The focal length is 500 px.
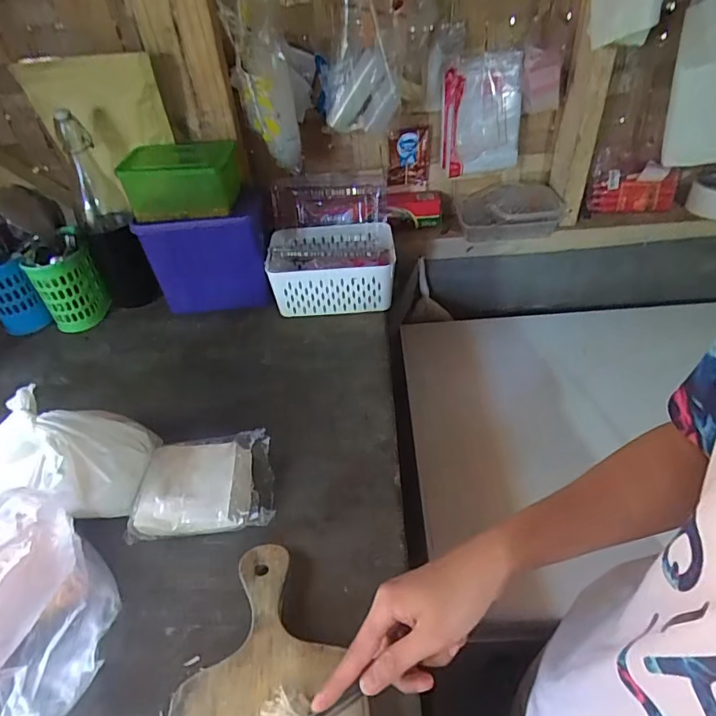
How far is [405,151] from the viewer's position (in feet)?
2.847

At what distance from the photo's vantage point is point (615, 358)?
96.0cm

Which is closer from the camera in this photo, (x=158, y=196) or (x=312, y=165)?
(x=158, y=196)

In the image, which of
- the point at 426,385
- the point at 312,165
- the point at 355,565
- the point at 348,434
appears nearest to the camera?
the point at 355,565

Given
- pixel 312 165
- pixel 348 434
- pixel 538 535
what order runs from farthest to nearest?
pixel 312 165
pixel 348 434
pixel 538 535

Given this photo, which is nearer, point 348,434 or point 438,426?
point 348,434

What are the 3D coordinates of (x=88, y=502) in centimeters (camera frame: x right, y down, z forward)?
(-28.3, 15.2, 52.3)

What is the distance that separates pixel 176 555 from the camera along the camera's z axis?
0.520m

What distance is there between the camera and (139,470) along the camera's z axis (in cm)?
56.1

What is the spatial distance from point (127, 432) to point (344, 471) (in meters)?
0.255

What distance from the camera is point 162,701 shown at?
1.376 ft

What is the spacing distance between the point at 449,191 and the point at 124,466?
2.309 ft

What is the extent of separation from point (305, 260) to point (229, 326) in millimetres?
171

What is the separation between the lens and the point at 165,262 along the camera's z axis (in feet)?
2.562

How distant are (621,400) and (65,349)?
3.283ft

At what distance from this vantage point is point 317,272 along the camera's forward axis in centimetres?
76.6

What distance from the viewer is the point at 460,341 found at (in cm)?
95.5

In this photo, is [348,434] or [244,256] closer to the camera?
[348,434]

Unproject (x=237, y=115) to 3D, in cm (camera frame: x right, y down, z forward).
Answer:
(-20.1, -40.6, 83.2)

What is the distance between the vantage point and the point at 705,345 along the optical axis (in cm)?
93.4

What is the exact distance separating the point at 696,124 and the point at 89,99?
93.6cm

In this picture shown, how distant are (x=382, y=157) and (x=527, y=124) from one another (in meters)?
0.254

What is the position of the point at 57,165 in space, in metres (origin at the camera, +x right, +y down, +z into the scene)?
(-0.546, -0.351, 0.904)
